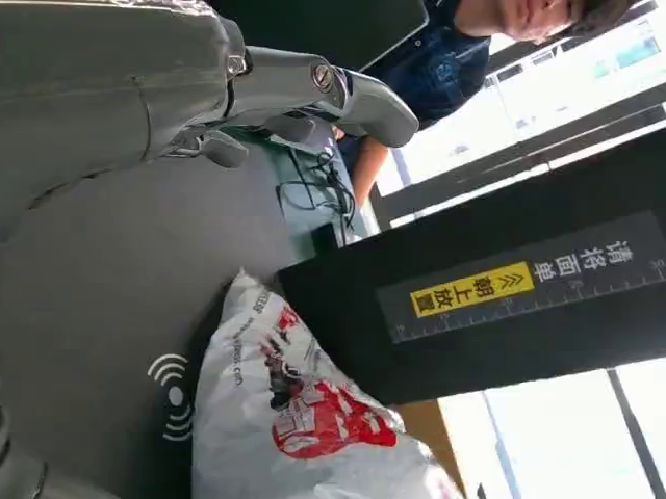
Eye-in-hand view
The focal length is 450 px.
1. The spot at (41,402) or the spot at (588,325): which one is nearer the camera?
The spot at (41,402)
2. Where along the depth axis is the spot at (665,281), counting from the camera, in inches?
11.6 inches
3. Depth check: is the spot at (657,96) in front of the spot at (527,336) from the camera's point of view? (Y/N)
N
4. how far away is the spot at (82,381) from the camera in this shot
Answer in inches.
8.4 inches
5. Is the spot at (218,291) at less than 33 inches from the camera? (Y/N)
Y
